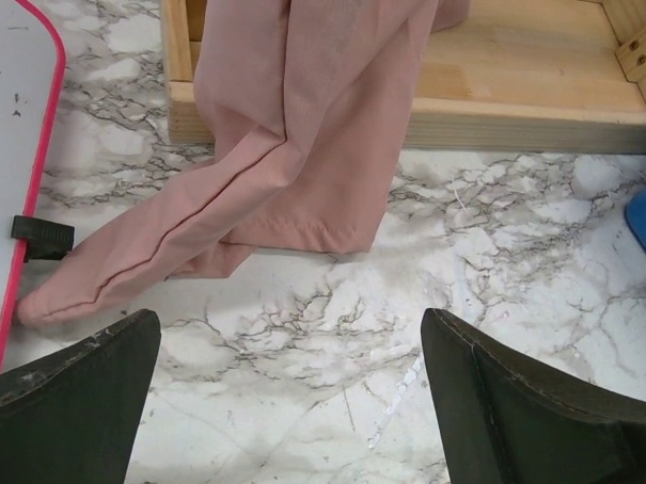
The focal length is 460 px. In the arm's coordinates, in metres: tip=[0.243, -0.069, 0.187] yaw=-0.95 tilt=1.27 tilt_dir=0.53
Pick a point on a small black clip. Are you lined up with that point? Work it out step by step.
Small black clip: pixel (48, 235)
Going straight down, the gripper lands at: (225, 385)
Gap right in the image ~ -0.111 m
Gap up in the image ~ 0.073 m
Image right, in the arm's axes = (cos(yaw), sin(yaw)) = (cos(-0.95), sin(-0.95)) = (0.582, -0.813)
Image up, in the arm's axes = (-sin(yaw), cos(yaw)) = (0.813, 0.582)
Move = gap right * image right + gap up * image up = -0.111 * (0.582, -0.813) + 0.073 * (0.813, 0.582) = (-0.005, 0.133) m
Target = tip + move = (0.243, -0.069) + (-0.005, 0.133) = (0.238, 0.064) m
Distance to move = sqrt((-0.005)**2 + 0.133**2) = 0.133 m
Lined up (within 0.02 m)? 0.133 >= 0.02, so no
